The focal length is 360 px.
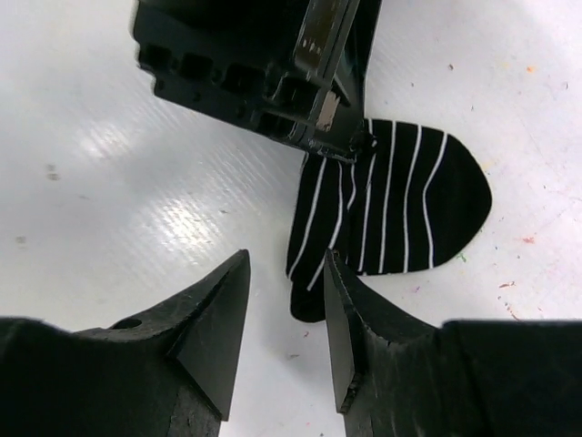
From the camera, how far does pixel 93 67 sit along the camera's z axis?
0.191 m

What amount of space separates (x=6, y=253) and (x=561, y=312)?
1.009ft

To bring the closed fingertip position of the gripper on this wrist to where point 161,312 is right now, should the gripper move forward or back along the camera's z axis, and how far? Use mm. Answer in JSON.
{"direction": "back", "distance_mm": 64}

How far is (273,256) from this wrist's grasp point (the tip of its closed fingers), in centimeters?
4.6

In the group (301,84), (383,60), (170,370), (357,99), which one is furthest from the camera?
(383,60)

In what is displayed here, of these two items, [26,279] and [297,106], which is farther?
[26,279]

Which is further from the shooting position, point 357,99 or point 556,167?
point 556,167

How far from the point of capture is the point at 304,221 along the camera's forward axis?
0.190 meters

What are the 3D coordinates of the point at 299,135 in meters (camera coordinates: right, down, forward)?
(0.000, -0.024, 0.108)

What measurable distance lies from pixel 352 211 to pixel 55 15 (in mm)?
190

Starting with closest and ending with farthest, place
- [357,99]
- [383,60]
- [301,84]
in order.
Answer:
1. [301,84]
2. [357,99]
3. [383,60]

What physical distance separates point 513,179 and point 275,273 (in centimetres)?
13.9

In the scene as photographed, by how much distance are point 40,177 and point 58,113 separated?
0.036 meters

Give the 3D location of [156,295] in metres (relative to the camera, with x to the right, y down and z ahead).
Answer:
(-0.077, 0.043, 0.195)

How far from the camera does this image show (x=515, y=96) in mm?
193

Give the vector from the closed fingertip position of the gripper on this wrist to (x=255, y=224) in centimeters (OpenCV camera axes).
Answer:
(-1.8, -1.4, 4.4)

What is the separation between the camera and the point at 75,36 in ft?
0.625

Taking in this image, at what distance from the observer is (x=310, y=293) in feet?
0.628

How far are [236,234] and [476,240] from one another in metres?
0.131

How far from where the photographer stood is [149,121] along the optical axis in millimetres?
192

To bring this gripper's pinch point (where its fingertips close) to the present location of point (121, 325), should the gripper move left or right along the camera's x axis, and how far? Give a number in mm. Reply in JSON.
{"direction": "left", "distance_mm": 33}

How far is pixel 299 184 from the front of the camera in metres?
0.191

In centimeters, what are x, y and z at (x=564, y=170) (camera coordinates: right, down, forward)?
(14.6, -2.5, 19.4)

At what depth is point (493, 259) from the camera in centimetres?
19.5

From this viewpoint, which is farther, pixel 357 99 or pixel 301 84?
pixel 357 99

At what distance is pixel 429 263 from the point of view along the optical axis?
0.194 metres

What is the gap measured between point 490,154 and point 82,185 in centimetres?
22.3
